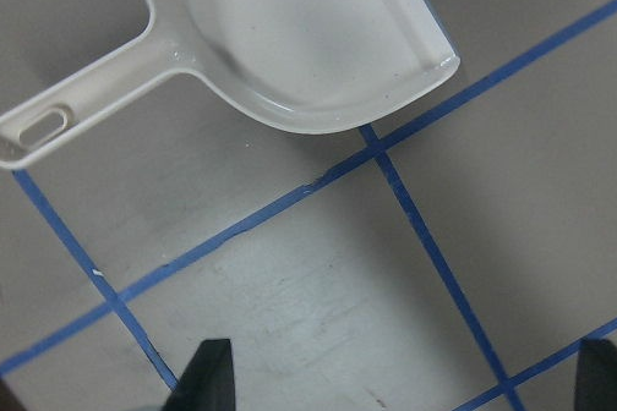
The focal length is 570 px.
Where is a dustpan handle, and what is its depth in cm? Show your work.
Pixel: (25, 135)
Edges: (67, 78), (93, 124)
Size in the image = √((93 − 67)² + (124 − 78)²) = 53 px
Real size ≈ 4.0 cm
Depth = focal length × real size ÷ size in the image = 570 × 4.0 ÷ 53 = 43.0 cm
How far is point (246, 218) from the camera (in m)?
0.44
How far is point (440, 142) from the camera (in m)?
0.45
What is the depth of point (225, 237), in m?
0.45
